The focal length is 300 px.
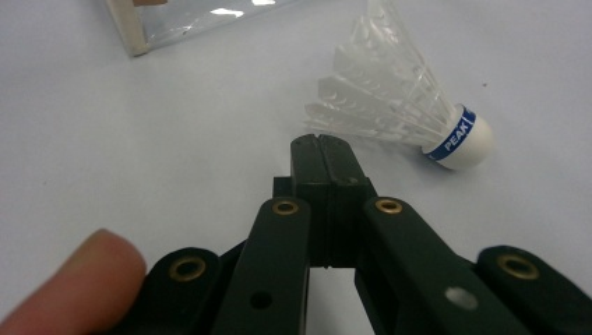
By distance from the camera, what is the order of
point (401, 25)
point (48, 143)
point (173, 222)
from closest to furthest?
point (173, 222) → point (48, 143) → point (401, 25)

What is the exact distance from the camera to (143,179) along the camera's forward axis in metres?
0.147

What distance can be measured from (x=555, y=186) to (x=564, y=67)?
0.267 feet

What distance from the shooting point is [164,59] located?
185mm

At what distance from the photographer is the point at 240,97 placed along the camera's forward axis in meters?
0.169

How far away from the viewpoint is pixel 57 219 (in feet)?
0.455

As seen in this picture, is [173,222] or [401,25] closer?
[173,222]

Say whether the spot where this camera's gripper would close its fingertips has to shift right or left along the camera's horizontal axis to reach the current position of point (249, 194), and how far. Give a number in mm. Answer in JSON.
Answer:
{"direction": "left", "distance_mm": 30}

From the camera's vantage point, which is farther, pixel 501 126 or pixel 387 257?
pixel 501 126

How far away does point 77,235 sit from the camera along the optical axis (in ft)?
0.443

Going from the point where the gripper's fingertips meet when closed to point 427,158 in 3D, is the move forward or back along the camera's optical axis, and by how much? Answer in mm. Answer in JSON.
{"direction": "forward", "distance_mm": 36}

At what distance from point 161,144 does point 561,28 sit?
0.248m

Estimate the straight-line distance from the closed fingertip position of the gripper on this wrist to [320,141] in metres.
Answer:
0.016

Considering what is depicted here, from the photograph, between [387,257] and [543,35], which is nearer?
[387,257]

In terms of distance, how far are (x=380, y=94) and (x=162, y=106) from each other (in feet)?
0.381

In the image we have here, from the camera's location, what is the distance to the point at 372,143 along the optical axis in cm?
15.1

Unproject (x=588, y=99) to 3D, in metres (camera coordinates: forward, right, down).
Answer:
(0.162, 0.157, -0.036)

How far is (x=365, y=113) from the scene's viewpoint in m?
0.141

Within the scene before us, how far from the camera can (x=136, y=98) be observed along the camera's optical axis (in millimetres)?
171

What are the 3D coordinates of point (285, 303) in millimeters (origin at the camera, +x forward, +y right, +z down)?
(49, -2, 22)

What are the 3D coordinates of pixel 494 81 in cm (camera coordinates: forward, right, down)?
(17.0, 11.2, -4.8)

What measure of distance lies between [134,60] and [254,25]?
0.077 meters

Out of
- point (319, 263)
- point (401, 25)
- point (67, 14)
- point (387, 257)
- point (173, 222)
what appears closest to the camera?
point (387, 257)

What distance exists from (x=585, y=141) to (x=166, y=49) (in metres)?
0.236

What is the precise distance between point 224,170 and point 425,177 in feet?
0.316

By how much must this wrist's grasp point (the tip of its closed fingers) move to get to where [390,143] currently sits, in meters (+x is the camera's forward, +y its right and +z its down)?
(0.040, 0.039, -0.019)

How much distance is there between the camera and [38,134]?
16.1 centimetres
